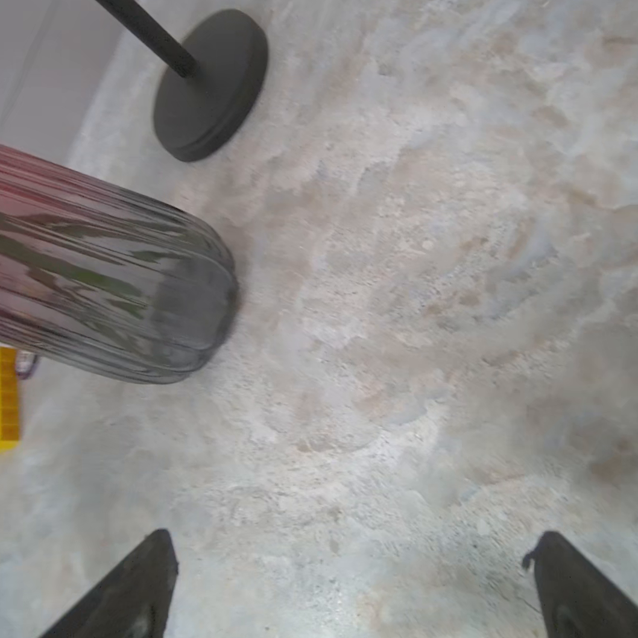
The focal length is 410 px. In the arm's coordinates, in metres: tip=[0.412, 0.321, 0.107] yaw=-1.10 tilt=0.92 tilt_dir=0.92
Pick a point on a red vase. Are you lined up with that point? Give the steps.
Red vase: pixel (73, 272)
Spot straight below the gripper: (463, 510)
Gap right in the image ≈ -0.149 m
Gap up in the image ≈ 0.096 m
Image right, in the arm's axes = (cos(yaw), sin(yaw)) = (cos(-1.10), sin(-1.10)) = (0.454, -0.891)
Image up, in the arm's axes = (-sin(yaw), cos(yaw)) = (0.891, 0.454)
Move = gap right × image right + gap up × image up = -0.149 × (0.454, -0.891) + 0.096 × (0.891, 0.454) = (0.018, 0.176) m
Goal = tip + move = (0.412, 0.321) + (0.018, 0.176) = (0.430, 0.497) m
Distance to move = √(0.018² + 0.176²) = 0.177 m
Lined up (within 0.02 m)? 0.177 ≥ 0.02, so no
